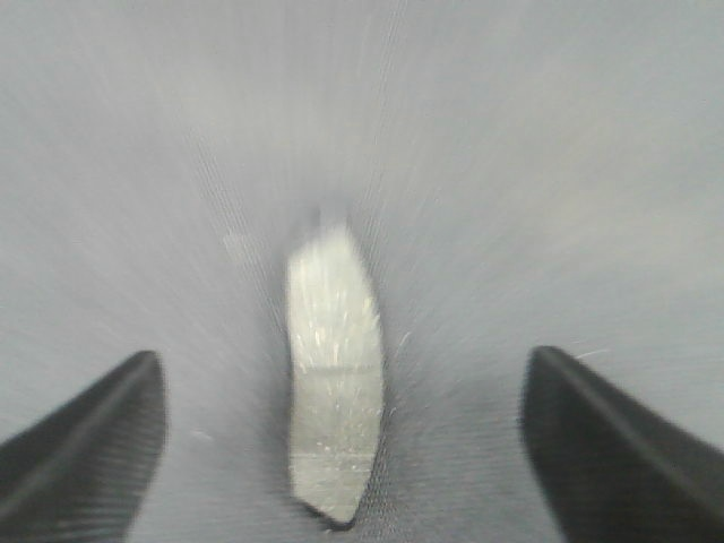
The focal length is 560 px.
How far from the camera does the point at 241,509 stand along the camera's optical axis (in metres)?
0.22

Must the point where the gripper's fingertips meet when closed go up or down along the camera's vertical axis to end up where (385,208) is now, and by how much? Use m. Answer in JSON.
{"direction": "up", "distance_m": 0.045}

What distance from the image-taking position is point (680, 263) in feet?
0.74

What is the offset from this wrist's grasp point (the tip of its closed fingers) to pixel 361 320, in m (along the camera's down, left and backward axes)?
(-0.003, -0.005, -0.085)

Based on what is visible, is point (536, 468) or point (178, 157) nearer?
point (536, 468)

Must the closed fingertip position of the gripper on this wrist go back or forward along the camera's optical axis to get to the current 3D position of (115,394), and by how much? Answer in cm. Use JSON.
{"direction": "back", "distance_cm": 2.5}

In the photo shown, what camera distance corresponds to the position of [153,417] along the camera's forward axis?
110 mm

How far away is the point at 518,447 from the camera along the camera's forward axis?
222mm

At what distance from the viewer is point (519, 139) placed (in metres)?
0.22

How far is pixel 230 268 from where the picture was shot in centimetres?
21.8

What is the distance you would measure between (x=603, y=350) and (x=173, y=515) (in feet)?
0.59

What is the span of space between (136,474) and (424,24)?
189 mm

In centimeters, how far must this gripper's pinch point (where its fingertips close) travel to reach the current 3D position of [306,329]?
8.8

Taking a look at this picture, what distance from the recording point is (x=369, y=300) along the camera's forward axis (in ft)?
0.71

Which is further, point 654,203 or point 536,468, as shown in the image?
point 654,203

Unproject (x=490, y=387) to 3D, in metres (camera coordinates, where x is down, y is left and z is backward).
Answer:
(0.056, -0.056, -0.222)

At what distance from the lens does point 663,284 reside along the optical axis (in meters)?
0.23

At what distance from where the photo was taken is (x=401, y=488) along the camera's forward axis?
0.22 metres

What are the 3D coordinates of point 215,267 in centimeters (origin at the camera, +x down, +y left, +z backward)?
(0.8, 5.2, -21.8)

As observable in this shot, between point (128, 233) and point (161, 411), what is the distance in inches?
4.63

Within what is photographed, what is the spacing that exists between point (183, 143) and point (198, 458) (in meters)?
0.12

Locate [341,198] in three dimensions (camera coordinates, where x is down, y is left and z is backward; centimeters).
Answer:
(-1.9, 0.3, -22.0)

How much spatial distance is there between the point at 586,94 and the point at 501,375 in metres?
0.12

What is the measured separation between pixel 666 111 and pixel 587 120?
0.107ft
